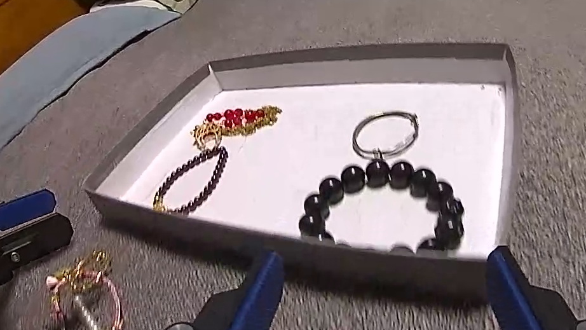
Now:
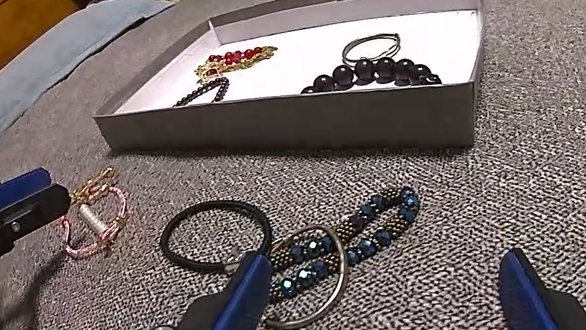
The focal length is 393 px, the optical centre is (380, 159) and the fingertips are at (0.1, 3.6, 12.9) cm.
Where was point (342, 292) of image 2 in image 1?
out of view
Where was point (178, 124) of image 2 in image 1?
[173, 224]
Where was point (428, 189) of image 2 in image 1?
out of view
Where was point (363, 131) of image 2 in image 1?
[374, 276]
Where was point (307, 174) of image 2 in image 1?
[312, 314]
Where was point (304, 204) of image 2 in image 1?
out of view
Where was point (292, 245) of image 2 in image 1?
out of view
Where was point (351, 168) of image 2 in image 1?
[359, 314]
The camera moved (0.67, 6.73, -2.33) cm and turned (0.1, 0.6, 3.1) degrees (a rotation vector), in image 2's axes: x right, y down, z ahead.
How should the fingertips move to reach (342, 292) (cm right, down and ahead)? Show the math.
In image 1: out of view, so can't triangulate
Depth by eye ≈ 13.3 cm
Right of the camera ≈ -1.3 cm
Down from the camera ≈ 4.7 cm
From the fingertips = (right, down, depth) − fingertips = (-1.3, 4.7, 13.3) − (0.1, 3.6, 12.9) = (-1.4, 1.1, 0.4) cm
If I closed now, would that point be between the fingertips? maybe
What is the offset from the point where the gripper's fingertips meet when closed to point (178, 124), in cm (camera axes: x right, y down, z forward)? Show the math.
In image 1: (173, 224)
Lens distortion: too large to triangulate
Depth by eye ≈ 22.2 cm
Right of the camera ≈ -12.6 cm
Down from the camera ≈ -2.2 cm
From the fingertips = (right, down, depth) − fingertips = (-12.6, -2.2, 22.2) − (0.1, 3.6, 12.9) = (-12.7, -5.8, 9.3) cm
If I closed now, would that point be between the fingertips? no
